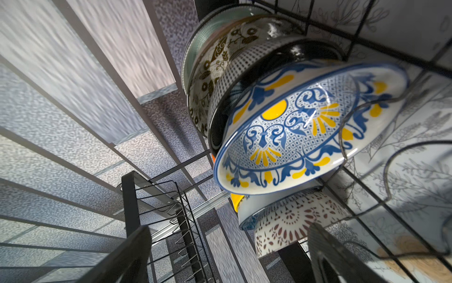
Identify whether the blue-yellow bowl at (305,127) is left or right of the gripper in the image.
The answer is right.

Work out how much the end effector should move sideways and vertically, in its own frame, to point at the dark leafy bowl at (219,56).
In gripper coordinates, pointing the fingers straight at the dark leafy bowl at (219,56) calls for a shift of 0.3 in to the left and 3.5 in up.

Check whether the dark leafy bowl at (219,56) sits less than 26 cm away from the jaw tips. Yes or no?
Yes.

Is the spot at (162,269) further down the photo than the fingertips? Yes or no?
Yes.

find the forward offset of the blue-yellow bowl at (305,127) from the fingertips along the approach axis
Around 2.8 in to go.

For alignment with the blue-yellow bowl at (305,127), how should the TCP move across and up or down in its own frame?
You'd move 2.7 in to the right and 1.4 in up.

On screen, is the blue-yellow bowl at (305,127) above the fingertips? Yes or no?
Yes.

